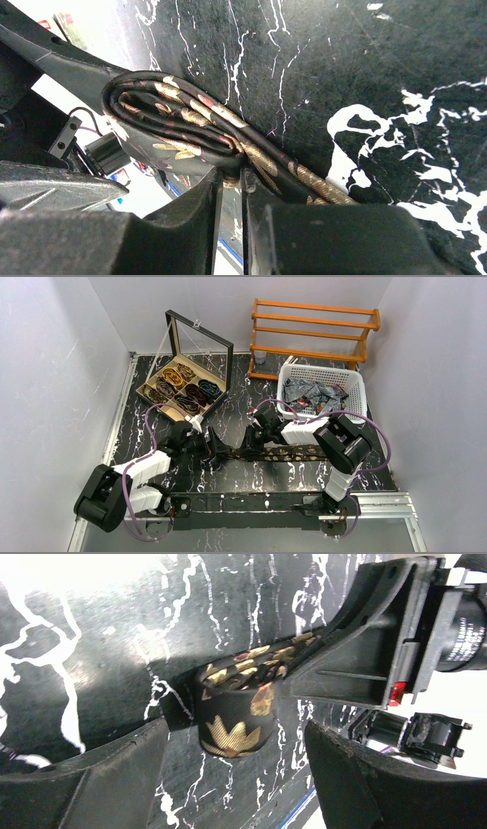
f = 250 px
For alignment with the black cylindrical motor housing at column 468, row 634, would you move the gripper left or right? right
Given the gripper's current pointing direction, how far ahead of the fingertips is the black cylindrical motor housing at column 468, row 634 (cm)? 5.4
